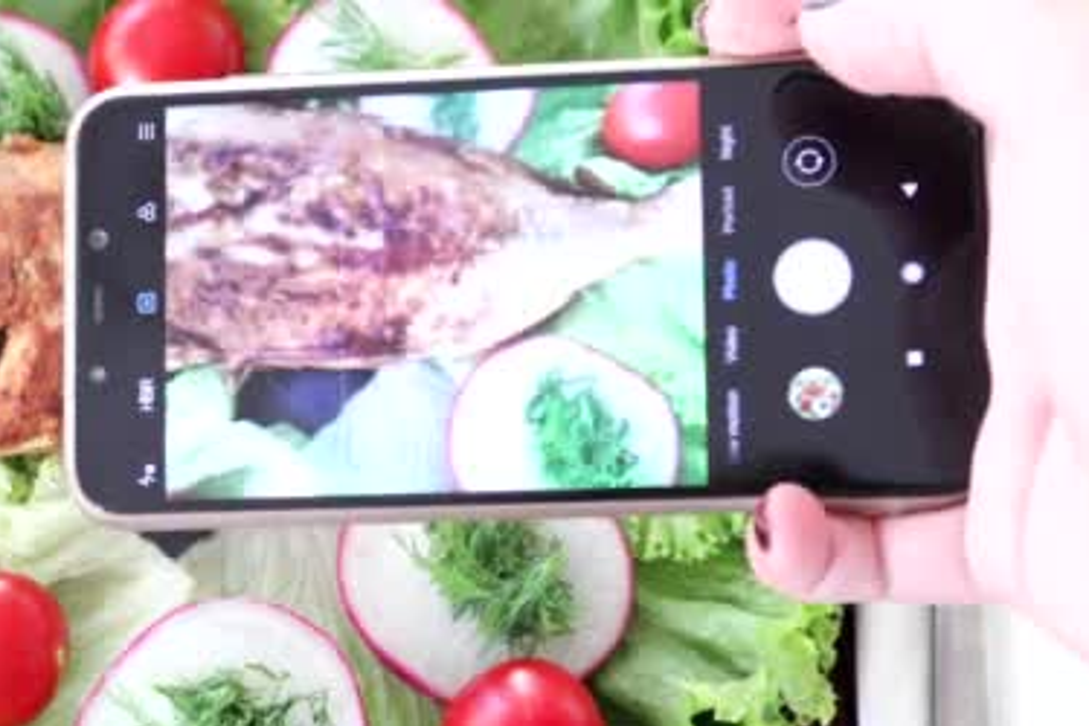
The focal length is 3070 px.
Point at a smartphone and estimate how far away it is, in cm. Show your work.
Pixel: (521, 297)
Edges: (68, 306), (983, 280)
Span in the image = sqrt((983 - 68)**2 + (306 - 280)**2) = 915 px
Real span ~ 17.2 cm
Distance from the camera = focal length * real span / span in the image = 3070 * 17.2 / 915 = 57.7 cm
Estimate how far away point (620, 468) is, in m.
0.568
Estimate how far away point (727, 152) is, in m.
0.562
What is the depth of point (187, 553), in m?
0.648
